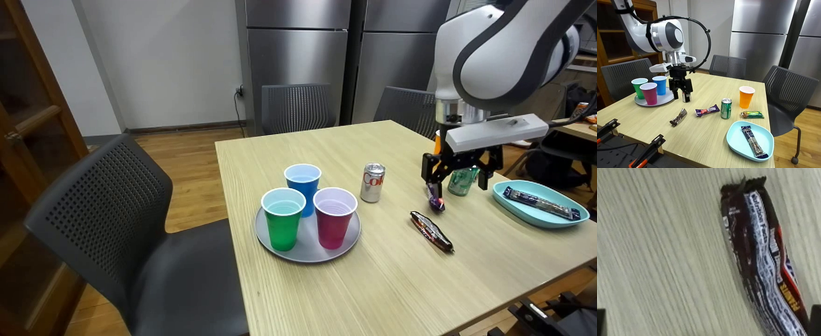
In this image, the depth of the dark brown peanut bar at [763, 268] is roughly 0.26 meters.
The real-world distance between the dark brown peanut bar at [763, 268] and the point at [791, 242] is approximately 0.04 meters.
Along the camera's viewing axis, the point at [727, 202] is 0.27 meters out.
The z-distance from the camera to the point at [694, 238] is 0.29 meters.
